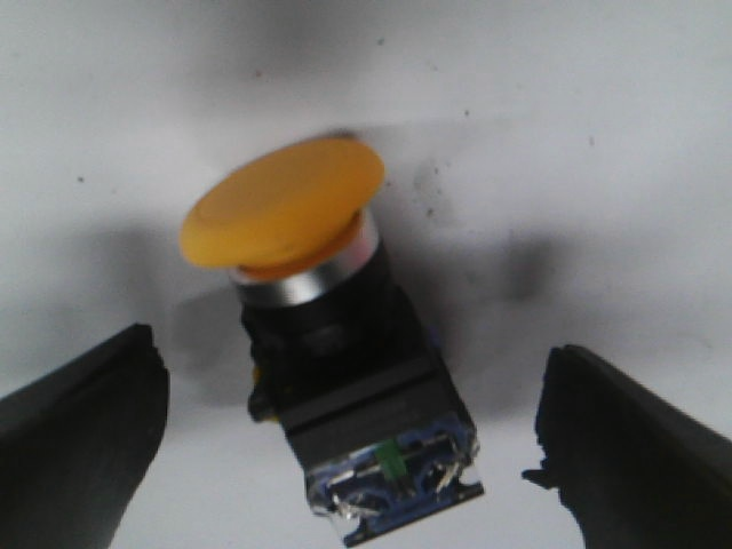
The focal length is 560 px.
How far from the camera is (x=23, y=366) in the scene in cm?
12.2

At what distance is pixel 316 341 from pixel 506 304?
53 millimetres

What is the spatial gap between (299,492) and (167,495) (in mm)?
32

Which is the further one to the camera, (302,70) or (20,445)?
(302,70)

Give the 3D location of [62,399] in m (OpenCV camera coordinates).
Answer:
(-0.039, 0.019, 0.072)

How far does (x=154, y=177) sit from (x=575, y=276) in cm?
9.6

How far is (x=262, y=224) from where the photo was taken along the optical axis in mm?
93

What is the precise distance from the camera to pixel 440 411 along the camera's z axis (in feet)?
0.358

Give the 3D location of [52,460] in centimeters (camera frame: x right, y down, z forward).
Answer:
(-3.9, 2.6, 6.9)

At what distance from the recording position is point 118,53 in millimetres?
104

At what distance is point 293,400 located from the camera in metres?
0.105

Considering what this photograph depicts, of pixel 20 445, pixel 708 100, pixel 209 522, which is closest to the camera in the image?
pixel 20 445

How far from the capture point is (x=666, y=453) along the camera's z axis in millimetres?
71

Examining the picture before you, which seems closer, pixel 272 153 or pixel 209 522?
pixel 272 153

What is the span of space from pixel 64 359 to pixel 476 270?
0.093 meters

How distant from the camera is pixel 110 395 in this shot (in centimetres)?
8.2

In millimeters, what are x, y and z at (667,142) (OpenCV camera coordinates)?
(66, -23, 124)

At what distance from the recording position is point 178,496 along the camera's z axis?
14.0cm

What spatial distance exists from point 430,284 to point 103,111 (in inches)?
3.00

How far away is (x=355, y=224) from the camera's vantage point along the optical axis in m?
0.101

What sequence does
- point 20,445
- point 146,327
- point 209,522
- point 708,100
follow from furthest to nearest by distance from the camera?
1. point 209,522
2. point 708,100
3. point 146,327
4. point 20,445

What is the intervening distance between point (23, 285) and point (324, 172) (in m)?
0.068
